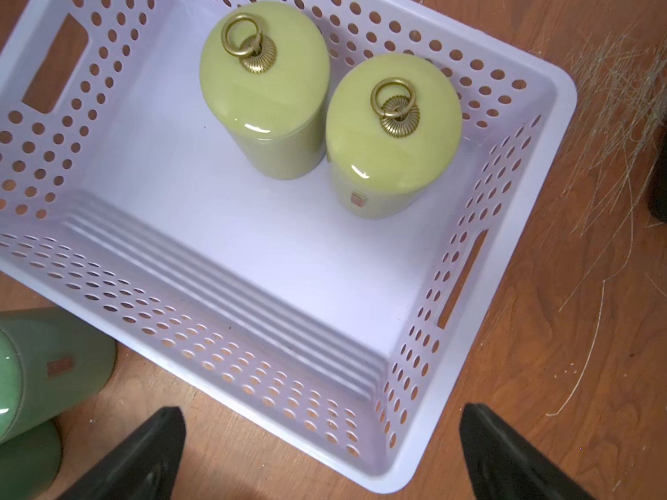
Find the gripper displacement, left-right and up-down in the camera view, that aligns it with the glossy green cylindrical tea canister located at (263, 53).
36 mm left, 110 mm up
With 90 mm more along my pointing direction, would I still be short of the glossy green cylindrical tea canister located at (263, 53)?
yes
